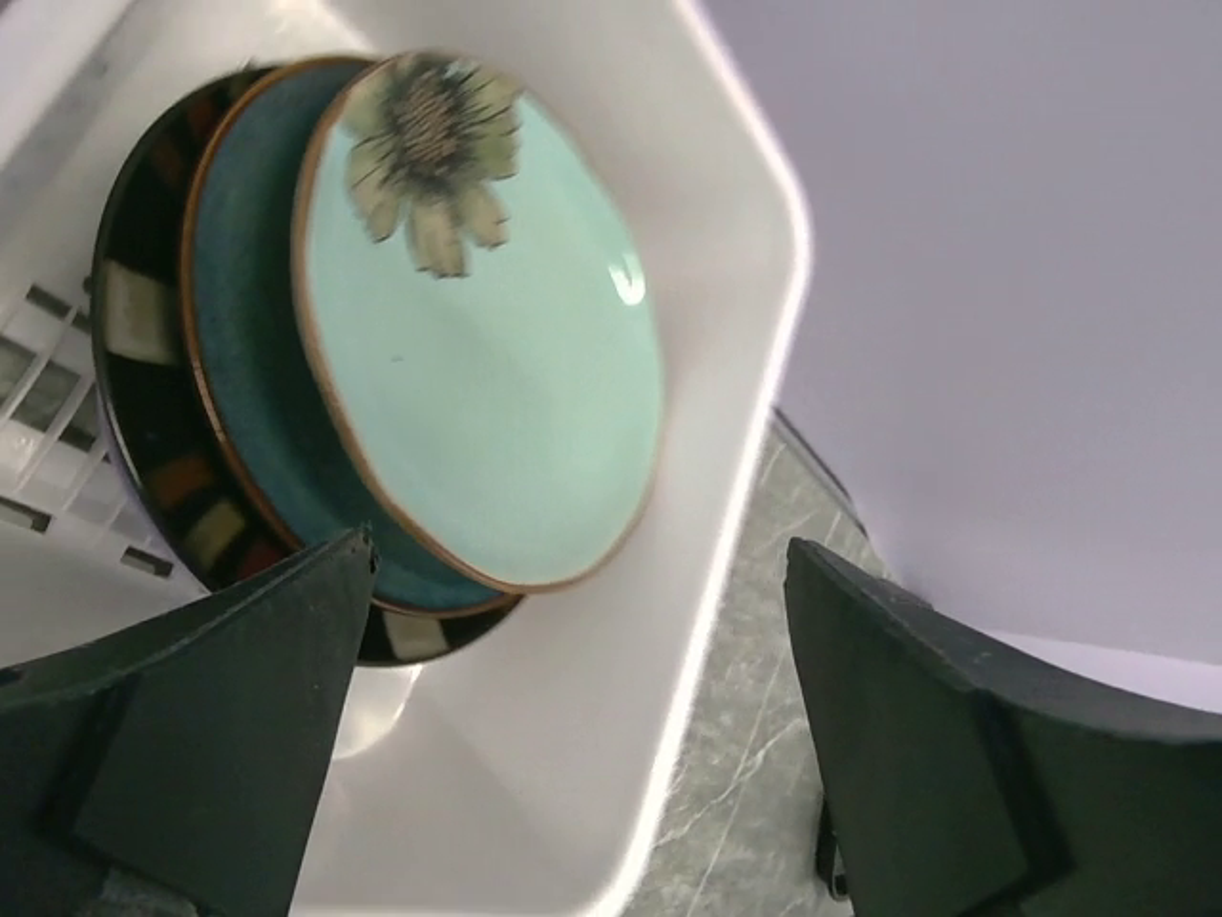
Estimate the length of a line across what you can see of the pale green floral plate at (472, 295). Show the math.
Actual span ≈ 19.0 cm
Edge pixels: (377, 67), (581, 578)
Span in pixels = √((581 − 377)² + (578 − 67)²) = 550 px
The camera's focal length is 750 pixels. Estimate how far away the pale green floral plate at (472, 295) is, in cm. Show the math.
Distance = focal length × actual span ÷ span in pixels = 750 × 19.0 ÷ 550 = 25.9 cm
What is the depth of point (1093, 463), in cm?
61.6
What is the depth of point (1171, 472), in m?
0.593
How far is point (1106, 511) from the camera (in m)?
0.673
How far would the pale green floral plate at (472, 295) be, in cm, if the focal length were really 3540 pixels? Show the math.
Distance = focal length × actual span ÷ span in pixels = 3540 × 19.0 ÷ 550 = 122.3 cm
